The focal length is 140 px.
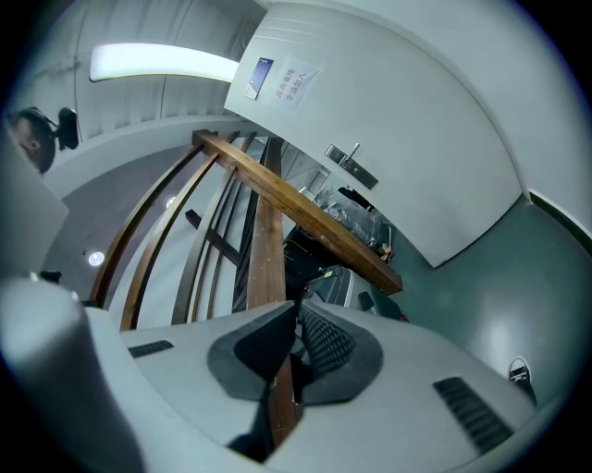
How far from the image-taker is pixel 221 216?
2339 millimetres

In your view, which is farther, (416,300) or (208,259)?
(208,259)

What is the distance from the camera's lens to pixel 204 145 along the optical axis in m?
1.02

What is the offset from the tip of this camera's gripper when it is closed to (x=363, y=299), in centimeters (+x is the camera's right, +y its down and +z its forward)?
(36.7, 30.4, 56.8)

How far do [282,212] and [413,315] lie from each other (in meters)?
1.29

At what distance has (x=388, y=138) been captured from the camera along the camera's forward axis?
0.57 meters

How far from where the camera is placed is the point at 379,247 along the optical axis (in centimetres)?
149.9

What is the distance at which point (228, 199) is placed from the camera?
263.5 cm

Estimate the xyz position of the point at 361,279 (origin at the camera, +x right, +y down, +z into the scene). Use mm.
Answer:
(377, 270, 766)

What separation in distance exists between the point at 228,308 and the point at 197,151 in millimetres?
1796

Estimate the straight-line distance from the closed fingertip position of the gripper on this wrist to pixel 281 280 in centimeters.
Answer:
68.9

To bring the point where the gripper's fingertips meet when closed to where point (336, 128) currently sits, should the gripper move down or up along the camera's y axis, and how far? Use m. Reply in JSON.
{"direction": "up", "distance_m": 0.636}

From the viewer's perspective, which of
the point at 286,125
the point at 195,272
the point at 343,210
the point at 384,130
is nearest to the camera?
the point at 195,272

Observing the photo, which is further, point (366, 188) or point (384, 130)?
point (366, 188)

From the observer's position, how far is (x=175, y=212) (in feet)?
1.88

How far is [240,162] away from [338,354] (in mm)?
1215

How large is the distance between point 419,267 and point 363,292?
752 mm

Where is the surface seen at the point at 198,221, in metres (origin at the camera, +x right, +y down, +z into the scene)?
(-1.603, -0.206, 1.988)

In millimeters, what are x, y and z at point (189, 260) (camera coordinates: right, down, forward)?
(-438, 110, 479)

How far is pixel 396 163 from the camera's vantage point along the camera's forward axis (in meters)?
0.62

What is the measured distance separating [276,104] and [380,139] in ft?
2.15

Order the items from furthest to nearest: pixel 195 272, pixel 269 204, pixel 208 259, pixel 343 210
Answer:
pixel 208 259, pixel 343 210, pixel 269 204, pixel 195 272

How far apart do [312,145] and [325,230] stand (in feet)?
1.90

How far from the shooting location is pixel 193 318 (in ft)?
4.18

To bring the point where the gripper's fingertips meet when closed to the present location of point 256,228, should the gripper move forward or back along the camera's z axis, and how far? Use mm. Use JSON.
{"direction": "forward", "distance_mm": 781}

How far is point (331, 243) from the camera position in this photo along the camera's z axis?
41.37 inches

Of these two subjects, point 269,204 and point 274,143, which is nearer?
point 269,204
